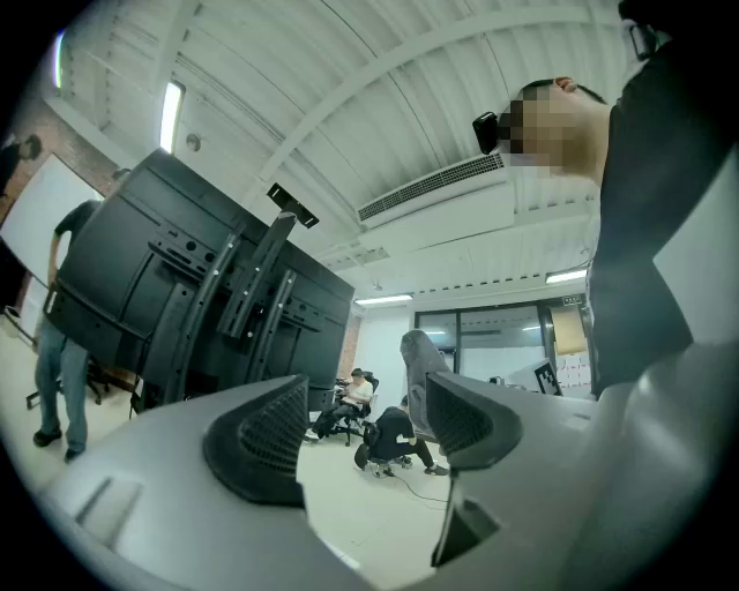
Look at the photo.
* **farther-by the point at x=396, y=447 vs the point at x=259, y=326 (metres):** 1.04
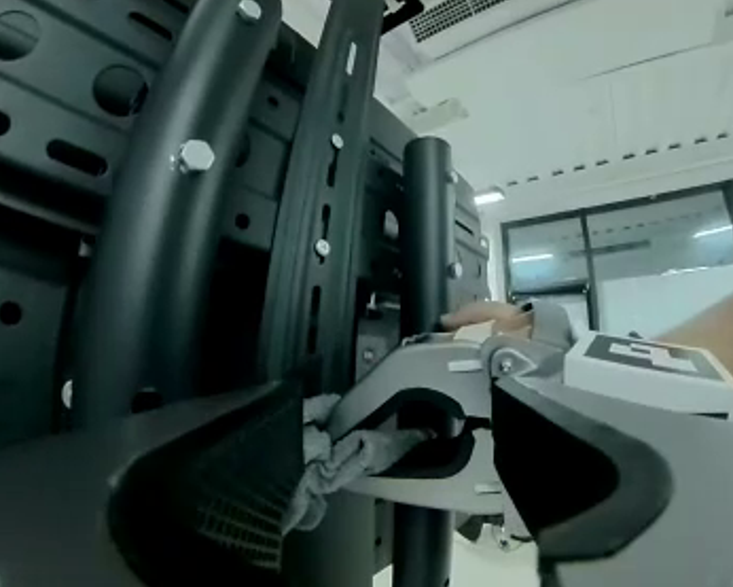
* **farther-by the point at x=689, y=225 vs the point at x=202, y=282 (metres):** 2.27
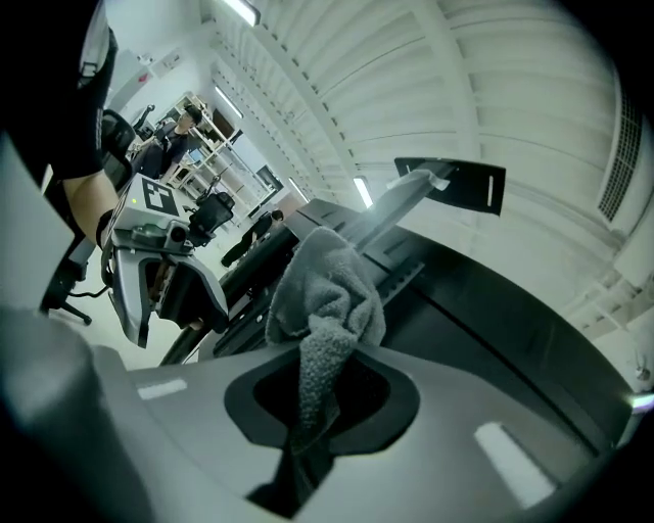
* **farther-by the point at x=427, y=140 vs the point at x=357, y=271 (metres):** 0.91
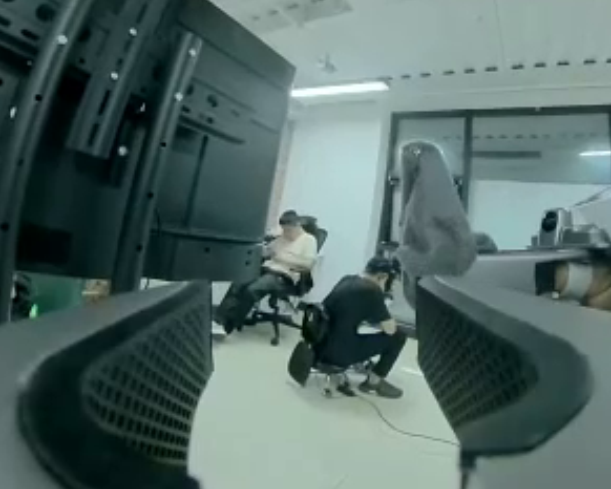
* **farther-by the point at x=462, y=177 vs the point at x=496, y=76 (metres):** 0.69
